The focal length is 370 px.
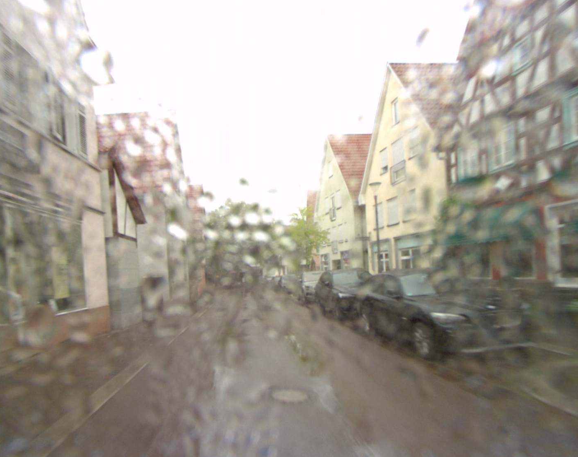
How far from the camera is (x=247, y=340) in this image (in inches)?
363

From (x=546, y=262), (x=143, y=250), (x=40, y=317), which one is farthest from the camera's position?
(x=143, y=250)

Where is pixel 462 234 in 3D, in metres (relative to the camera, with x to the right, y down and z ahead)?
(5.83, 0.31, 13.77)

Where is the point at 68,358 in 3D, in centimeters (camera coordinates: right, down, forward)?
(-490, 284, 746)

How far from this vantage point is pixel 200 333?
10.6 m

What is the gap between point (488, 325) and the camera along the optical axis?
599 centimetres

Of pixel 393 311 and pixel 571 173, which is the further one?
pixel 571 173

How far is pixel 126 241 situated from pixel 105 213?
1.25 meters

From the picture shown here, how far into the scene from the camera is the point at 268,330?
10255mm

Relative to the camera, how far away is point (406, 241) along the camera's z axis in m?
19.8

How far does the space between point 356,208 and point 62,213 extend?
22521 millimetres

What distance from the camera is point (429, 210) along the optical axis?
59.1ft

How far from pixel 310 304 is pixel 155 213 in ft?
28.7

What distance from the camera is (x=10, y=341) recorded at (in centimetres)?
578

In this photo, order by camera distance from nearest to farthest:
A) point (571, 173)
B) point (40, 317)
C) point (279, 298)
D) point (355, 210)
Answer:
1. point (40, 317)
2. point (571, 173)
3. point (279, 298)
4. point (355, 210)

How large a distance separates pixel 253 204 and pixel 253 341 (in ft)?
164

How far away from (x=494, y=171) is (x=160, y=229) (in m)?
13.6

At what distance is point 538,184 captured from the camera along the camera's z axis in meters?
11.7

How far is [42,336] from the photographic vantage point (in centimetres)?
667

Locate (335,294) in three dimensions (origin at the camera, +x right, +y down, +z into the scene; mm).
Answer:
(1444, 2187, 12363)

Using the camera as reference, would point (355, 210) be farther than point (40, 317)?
Yes

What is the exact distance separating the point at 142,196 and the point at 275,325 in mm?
9920
